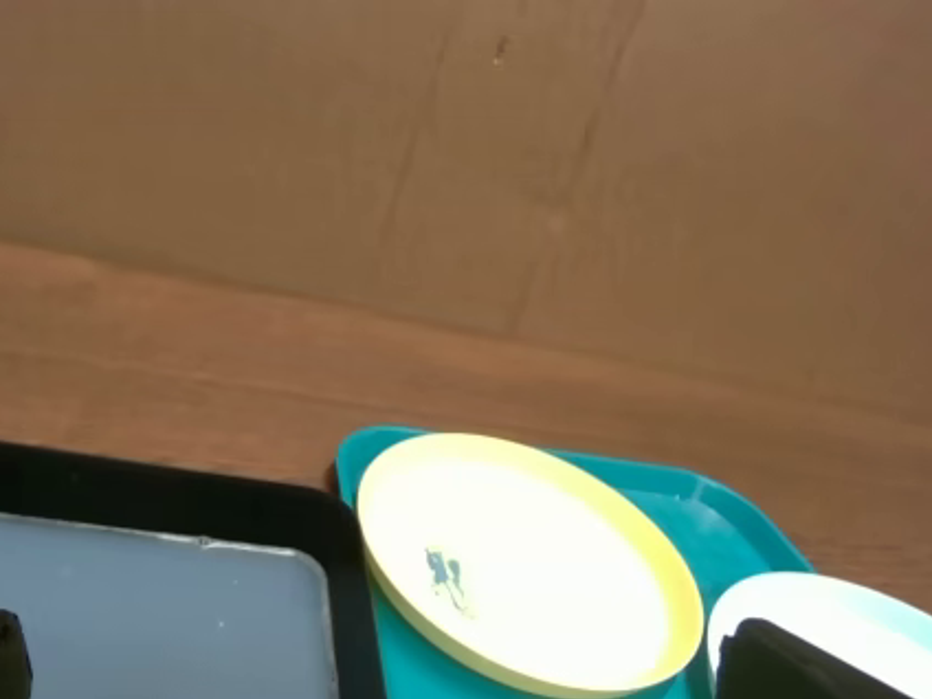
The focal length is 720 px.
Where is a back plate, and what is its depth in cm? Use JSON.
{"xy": [526, 563], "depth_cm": 38.6}
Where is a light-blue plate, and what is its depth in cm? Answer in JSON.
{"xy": [902, 658], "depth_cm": 38.1}
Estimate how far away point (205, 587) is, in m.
0.304
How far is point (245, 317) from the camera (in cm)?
55.7
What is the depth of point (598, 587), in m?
0.384
